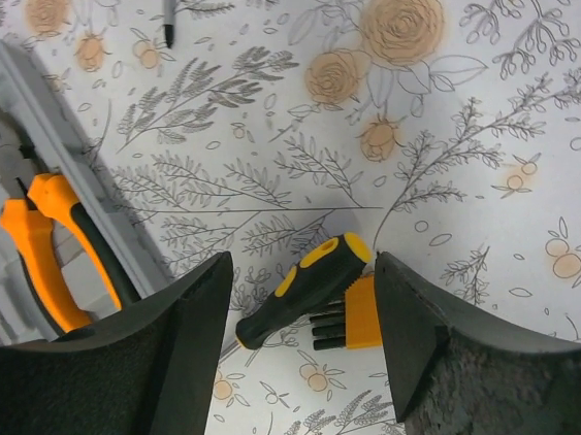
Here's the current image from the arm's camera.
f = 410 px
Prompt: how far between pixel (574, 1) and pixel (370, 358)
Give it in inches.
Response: Approximately 7.6 inches

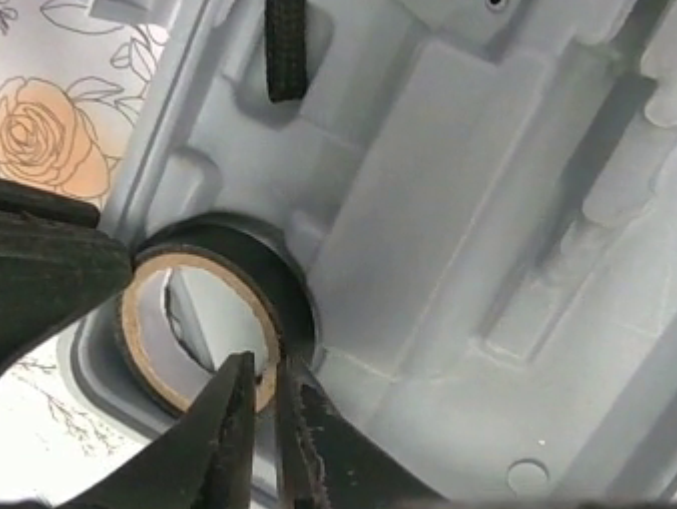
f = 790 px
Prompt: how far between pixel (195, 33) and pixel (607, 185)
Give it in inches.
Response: Approximately 3.1 inches

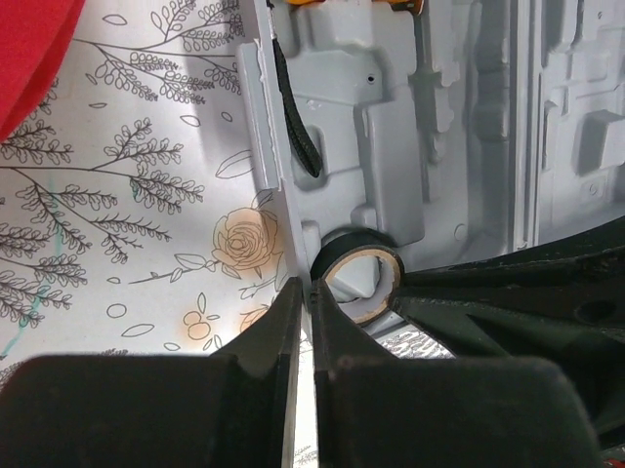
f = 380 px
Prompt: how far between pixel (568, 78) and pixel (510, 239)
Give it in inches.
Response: Approximately 3.4 inches

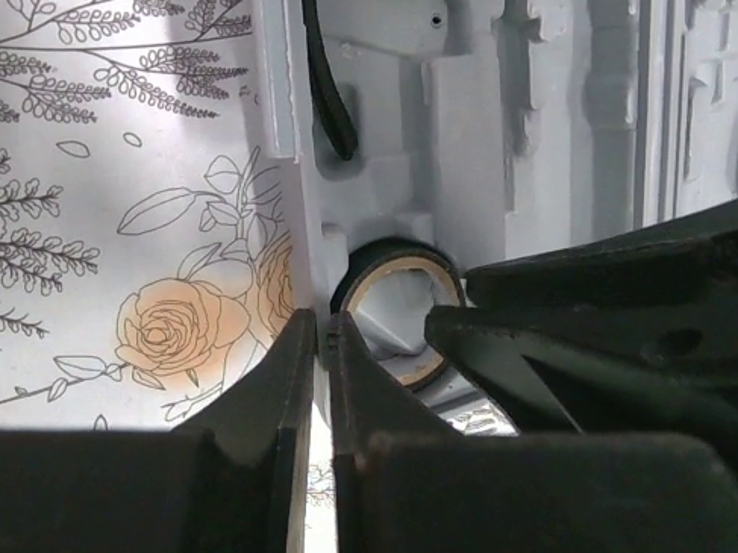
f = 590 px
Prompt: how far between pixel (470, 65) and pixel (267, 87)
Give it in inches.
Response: Approximately 2.4 inches

